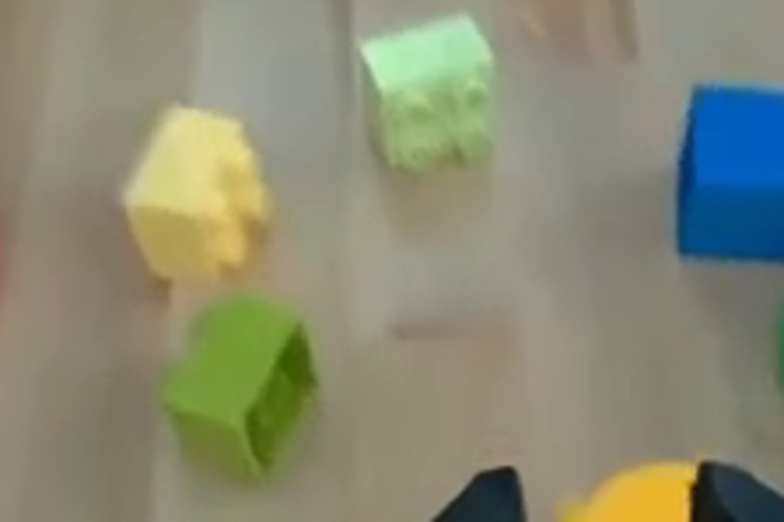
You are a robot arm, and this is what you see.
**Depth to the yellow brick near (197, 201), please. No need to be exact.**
272 mm.

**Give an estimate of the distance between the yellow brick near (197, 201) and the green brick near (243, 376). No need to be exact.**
51 mm.

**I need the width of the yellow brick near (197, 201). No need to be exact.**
35 mm.

